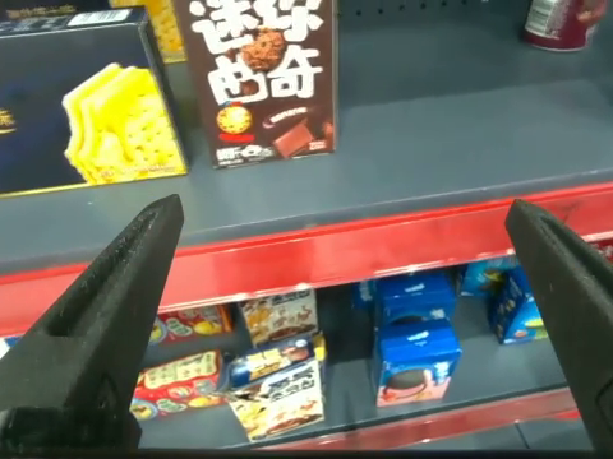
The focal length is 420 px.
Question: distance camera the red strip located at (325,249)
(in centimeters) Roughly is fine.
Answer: 27 cm

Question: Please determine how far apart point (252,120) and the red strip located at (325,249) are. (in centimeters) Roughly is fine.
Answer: 10 cm

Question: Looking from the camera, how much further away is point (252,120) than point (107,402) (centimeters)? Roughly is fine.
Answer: 20 cm

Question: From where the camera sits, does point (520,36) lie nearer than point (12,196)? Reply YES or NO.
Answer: NO

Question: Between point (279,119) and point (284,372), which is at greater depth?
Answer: point (284,372)

